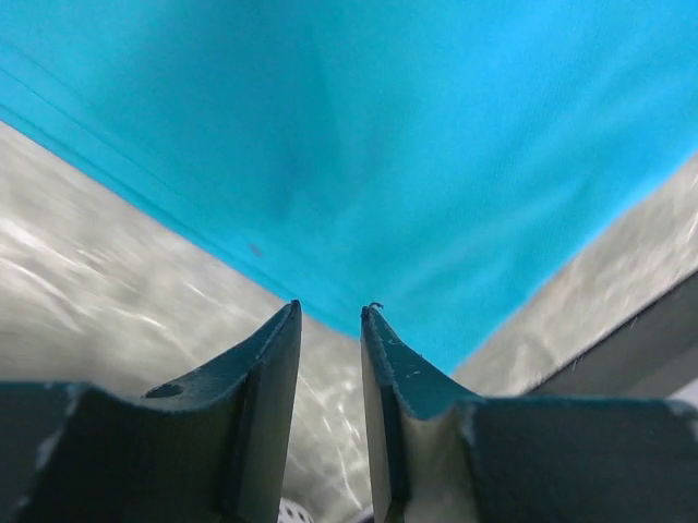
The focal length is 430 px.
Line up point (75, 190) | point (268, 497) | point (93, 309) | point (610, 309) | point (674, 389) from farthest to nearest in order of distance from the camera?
point (674, 389), point (610, 309), point (93, 309), point (75, 190), point (268, 497)

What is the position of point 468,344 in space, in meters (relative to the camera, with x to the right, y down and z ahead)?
(0.072, 0.048, 0.253)

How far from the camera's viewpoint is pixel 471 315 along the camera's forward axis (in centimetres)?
24.0

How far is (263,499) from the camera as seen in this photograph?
8.6 centimetres

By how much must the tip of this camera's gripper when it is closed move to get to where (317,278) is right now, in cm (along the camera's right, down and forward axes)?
(-0.8, -1.1, 5.1)

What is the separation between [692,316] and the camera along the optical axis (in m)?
0.29

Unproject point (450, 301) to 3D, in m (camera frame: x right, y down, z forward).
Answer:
(0.056, 0.020, 0.229)

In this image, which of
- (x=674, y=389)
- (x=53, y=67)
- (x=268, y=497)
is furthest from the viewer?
(x=674, y=389)

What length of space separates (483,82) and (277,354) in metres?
0.14

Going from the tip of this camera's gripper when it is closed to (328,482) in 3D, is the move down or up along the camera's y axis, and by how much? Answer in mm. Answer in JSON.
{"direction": "down", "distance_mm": 136}

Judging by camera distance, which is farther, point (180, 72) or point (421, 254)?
point (421, 254)

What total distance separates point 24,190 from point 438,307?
0.619ft

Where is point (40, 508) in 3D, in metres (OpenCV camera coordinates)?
(-0.022, 0.017, 0.030)

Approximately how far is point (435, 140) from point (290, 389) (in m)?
0.12

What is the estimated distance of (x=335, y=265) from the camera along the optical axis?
0.650 ft

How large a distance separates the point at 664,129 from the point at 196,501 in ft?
0.80

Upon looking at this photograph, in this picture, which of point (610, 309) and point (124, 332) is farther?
point (610, 309)

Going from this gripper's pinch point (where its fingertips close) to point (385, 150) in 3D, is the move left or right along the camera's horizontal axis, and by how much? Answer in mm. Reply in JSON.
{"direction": "right", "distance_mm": 21}

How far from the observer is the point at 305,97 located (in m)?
0.15

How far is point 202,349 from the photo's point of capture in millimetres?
207

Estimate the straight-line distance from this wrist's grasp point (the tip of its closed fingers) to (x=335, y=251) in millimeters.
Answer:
50

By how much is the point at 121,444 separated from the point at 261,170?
0.14 metres

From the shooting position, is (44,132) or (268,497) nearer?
(268,497)

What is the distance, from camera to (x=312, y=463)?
0.923 ft

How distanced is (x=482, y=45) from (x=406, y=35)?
0.03m

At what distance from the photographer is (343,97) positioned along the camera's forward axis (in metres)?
0.16

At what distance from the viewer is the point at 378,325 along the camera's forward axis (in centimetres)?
12.1
